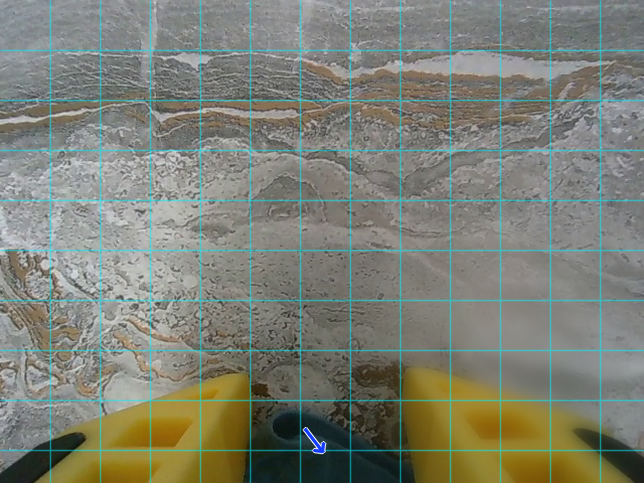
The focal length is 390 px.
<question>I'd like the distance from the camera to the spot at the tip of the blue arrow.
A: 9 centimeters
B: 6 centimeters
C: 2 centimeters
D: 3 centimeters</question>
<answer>A</answer>
